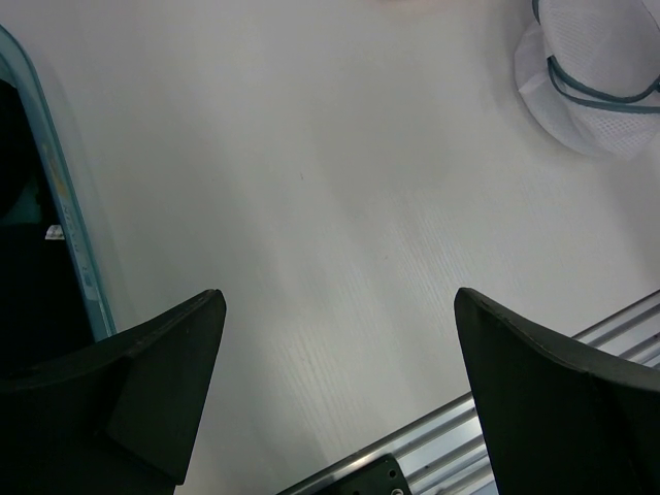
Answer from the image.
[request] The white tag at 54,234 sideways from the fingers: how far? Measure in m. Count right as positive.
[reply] -0.218
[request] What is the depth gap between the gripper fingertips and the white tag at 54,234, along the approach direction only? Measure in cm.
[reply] 12.1
